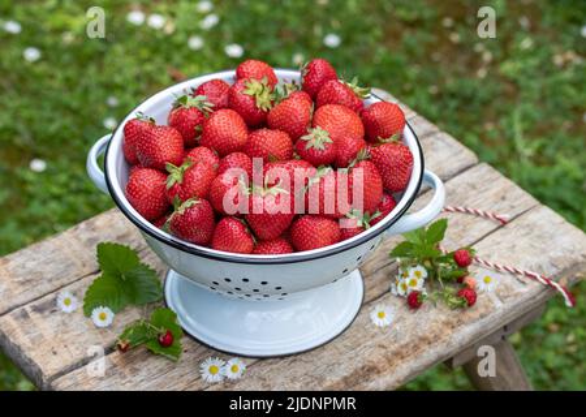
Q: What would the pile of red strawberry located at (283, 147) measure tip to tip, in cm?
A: Estimated 20.0 cm.
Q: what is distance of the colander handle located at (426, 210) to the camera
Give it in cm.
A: Approximately 96.4 cm.
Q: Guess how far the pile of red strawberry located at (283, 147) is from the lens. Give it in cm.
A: I'd say 95.9 cm.
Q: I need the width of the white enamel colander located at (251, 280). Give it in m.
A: Around 0.225 m, I'd say.
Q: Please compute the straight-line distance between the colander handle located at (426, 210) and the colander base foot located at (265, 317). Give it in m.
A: Roughly 0.153 m.
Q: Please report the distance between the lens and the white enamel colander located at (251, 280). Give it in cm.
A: Looks like 93.1 cm.
